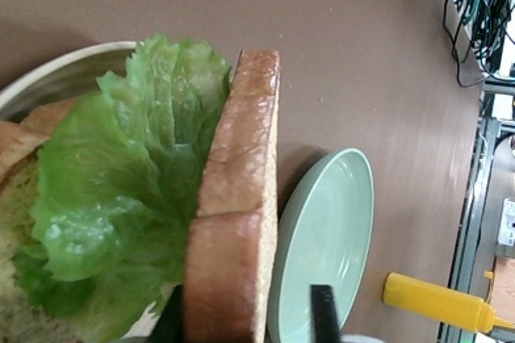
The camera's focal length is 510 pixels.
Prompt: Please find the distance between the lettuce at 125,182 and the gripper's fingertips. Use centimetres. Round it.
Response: 6

